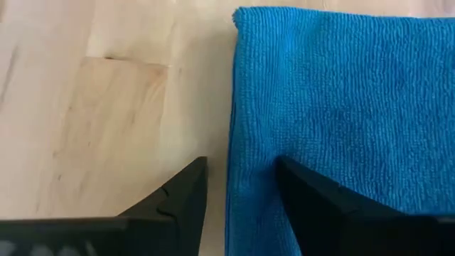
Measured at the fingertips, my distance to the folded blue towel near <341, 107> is 0.049 m.
